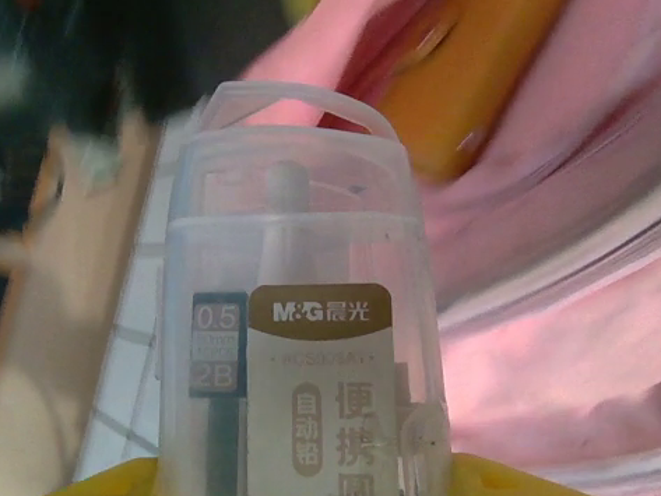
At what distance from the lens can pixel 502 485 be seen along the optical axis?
3.09 inches

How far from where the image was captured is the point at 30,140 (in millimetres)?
151

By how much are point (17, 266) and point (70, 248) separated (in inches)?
2.62

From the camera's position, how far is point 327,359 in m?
0.083

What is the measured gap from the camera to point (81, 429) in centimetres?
68.3

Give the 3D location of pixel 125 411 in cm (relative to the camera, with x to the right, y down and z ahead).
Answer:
(-22.1, 17.5, 56.8)

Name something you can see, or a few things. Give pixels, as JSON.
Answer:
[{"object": "clear plastic stationery case", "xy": [299, 362]}]

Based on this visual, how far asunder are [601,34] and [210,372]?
0.169 meters

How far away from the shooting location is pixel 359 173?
102 millimetres

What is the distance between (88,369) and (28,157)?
61.0cm

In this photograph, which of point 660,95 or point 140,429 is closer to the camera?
point 660,95

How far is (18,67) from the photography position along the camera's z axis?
13.5cm

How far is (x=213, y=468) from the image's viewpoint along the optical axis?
0.078 metres

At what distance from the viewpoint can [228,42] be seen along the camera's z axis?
0.161 meters

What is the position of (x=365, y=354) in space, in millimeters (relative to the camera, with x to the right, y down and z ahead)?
(5, 16, 85)

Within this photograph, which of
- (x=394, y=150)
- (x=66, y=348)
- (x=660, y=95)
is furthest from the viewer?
(x=66, y=348)

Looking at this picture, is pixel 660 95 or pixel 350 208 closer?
pixel 350 208
